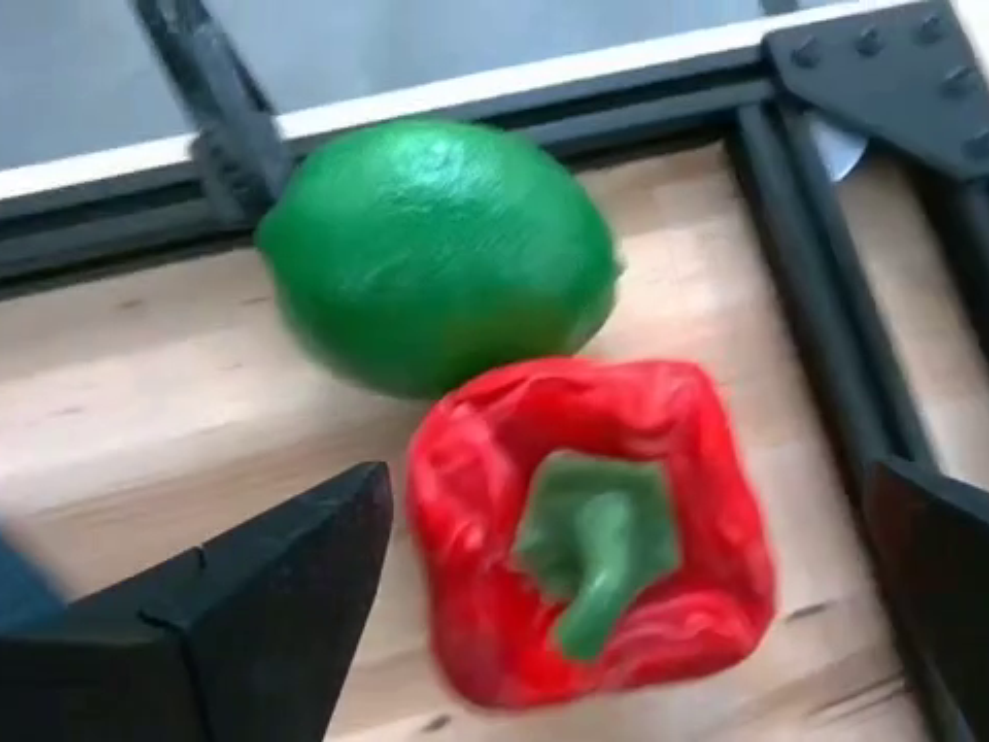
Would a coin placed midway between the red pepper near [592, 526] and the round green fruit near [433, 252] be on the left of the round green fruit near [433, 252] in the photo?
no
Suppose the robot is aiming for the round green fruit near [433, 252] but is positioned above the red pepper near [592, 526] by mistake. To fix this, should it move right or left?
left
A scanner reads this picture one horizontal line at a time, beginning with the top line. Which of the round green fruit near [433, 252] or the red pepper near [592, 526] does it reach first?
the round green fruit
